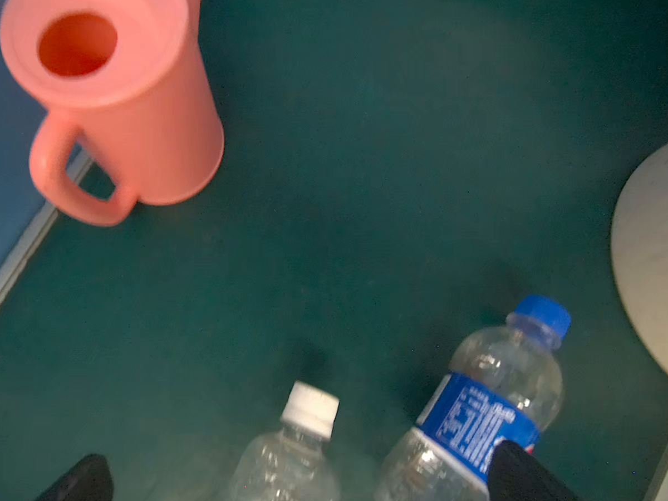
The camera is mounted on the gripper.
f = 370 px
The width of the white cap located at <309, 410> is 30 millimetres.
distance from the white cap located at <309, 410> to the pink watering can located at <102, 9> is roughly 235 millimetres
